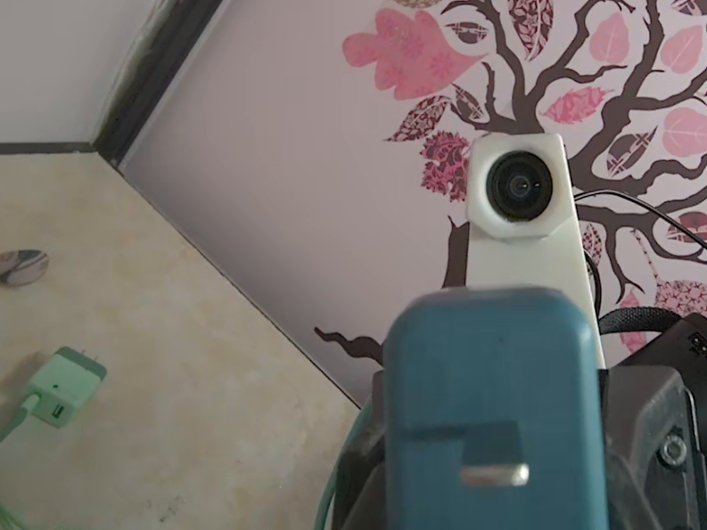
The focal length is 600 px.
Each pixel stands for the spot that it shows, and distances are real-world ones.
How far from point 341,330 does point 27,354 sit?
1.261ft

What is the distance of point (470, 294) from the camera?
7.7 cm

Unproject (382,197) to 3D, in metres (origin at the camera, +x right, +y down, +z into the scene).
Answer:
(0.044, -0.089, 0.820)

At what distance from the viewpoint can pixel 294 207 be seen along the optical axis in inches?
34.34

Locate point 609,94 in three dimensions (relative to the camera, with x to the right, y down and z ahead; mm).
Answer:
(317, -196, 677)

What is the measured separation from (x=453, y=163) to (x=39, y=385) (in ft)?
1.565

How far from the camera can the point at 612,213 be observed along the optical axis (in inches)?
27.57

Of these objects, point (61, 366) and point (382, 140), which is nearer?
point (61, 366)

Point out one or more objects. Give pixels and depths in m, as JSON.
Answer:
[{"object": "teal plug", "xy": [496, 415], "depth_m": 0.074}]

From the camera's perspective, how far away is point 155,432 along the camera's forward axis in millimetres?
591

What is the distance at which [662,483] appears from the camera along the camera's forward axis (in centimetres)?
16.7

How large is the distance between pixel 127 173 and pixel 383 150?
39.1cm

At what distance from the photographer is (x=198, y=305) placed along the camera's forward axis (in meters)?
0.752

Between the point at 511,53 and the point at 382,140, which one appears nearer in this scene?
the point at 511,53

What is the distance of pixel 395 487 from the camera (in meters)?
0.077

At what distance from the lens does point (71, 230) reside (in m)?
0.726

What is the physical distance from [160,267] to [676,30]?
2.184 ft
